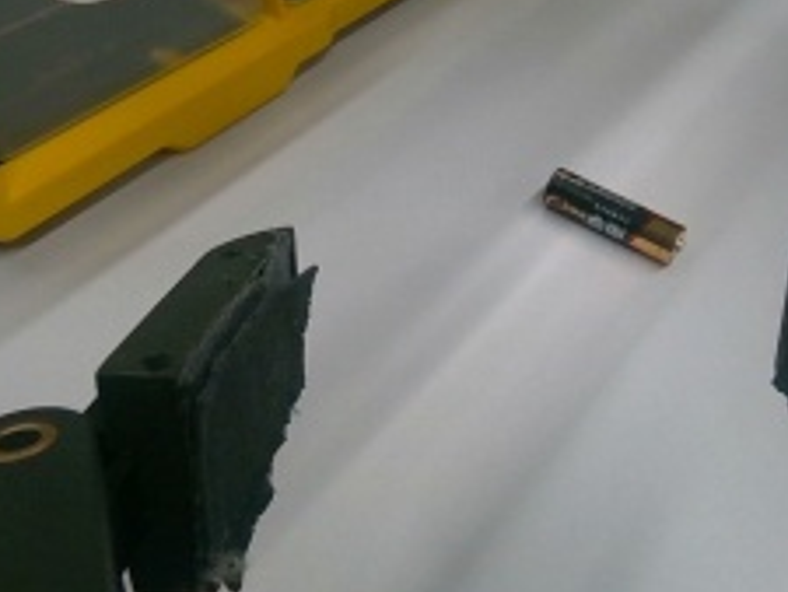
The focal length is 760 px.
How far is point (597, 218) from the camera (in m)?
0.264
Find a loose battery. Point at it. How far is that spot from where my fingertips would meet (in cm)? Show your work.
Where the fingertips would meet: pixel (545, 274), depth ≈ 11.2 cm
Loose battery: pixel (614, 215), depth ≈ 26.2 cm
Ahead = object depth − fingertip depth = 26.2 − 11.2 = 15.0 cm
Right of the fingertips ≈ 3.8 cm
Down from the fingertips ≈ -1.2 cm
Straight-line distance = √(ahead² + right² + down²) = √(15.0² + 3.8² + (-1.2)²) = 15.5 cm
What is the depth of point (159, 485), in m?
0.068
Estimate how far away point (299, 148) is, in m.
0.290
